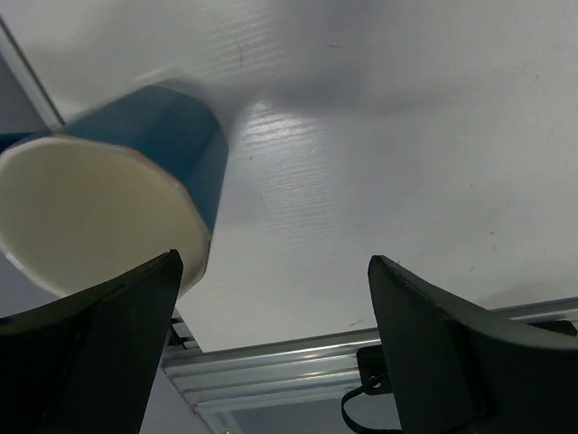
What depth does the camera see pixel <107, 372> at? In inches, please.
Estimated at 4in.

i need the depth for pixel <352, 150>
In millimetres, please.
Maybe 233mm.

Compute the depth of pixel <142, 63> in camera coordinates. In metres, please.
I'd estimate 0.20m.

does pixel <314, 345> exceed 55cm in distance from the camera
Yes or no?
no

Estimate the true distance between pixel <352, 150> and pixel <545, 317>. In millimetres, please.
I get 246mm.

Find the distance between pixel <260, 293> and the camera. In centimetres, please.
Its depth is about 31cm.

